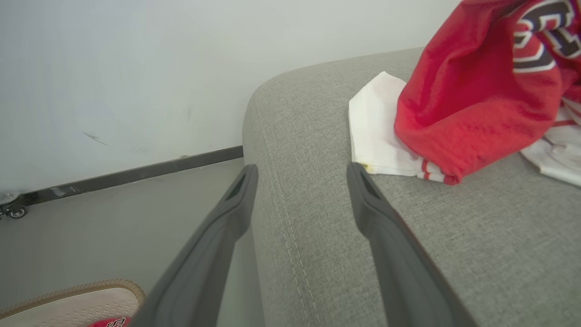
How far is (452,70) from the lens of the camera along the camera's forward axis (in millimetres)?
173

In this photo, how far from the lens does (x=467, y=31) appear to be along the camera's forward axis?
0.529 feet
